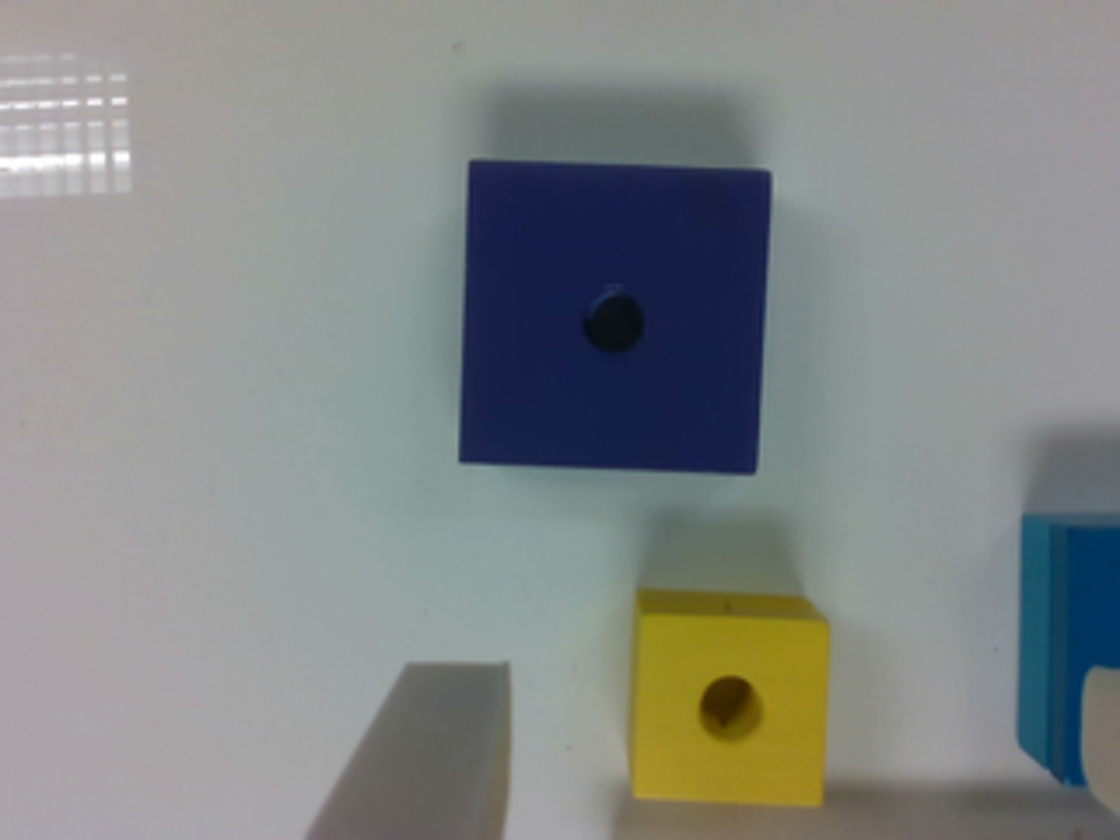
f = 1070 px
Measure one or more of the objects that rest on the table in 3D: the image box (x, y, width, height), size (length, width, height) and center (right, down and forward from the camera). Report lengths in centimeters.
1. yellow cube: [630, 592, 200, 213]; [5.1, 5.1, 2.9]; [4.5, 7.5, 30.0] cm

